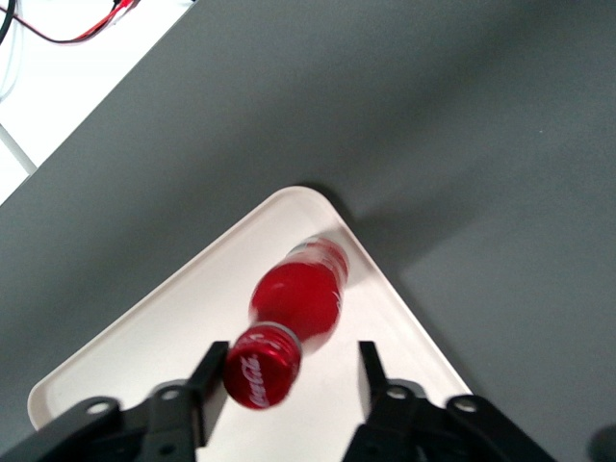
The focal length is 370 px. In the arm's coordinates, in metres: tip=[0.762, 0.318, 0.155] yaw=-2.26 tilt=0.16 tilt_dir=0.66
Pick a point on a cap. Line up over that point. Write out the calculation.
Cap: at (261, 366)
Where the gripper would land: (289, 358)
Error right in the picture: about -0.003 m
Error up in the picture: about 0.011 m, after correcting for the viewing angle (in raw pixels, the point is below the landing spot)
Picture right, in the arm's axes = (cos(yaw), sin(yaw)) = (cos(-2.26), sin(-2.26)) = (-0.636, -0.772)
Picture up, in the arm's axes = (-sin(yaw), cos(yaw)) = (0.772, -0.636)
Move = error right * picture right + error up * picture up = -0.003 * (-0.636, -0.772) + 0.011 * (0.772, -0.636) = (0.010, -0.005) m
New position = tip + move = (0.762, 0.318) + (0.010, -0.005) = (0.772, 0.313) m
Distance to move = sqrt(0.010^2 + (-0.005)^2) = 0.011 m
Lined up before moving (within 0.02 m)? 0.011 < 0.02, so yes
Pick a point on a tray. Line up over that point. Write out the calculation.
Tray: at (154, 346)
Where the gripper would land: (289, 358)
Error right in the picture: about -0.162 m
Error up in the picture: about -0.067 m, after correcting for the viewing angle (in raw pixels, the point is above the landing spot)
Picture right, in the arm's axes = (cos(yaw), sin(yaw)) = (cos(-2.26), sin(-2.26)) = (-0.636, -0.772)
Picture up, in the arm's axes = (-sin(yaw), cos(yaw)) = (0.772, -0.636)
Move = error right * picture right + error up * picture up = -0.162 * (-0.636, -0.772) + (-0.067) * (0.772, -0.636) = (0.051, 0.168) m
New position = tip + move = (0.762, 0.318) + (0.051, 0.168) = (0.813, 0.486) m
Distance to move = sqrt(0.051^2 + 0.168^2) = 0.176 m
Lined up before moving (within 0.02 m)? 0.176 >= 0.02, so no
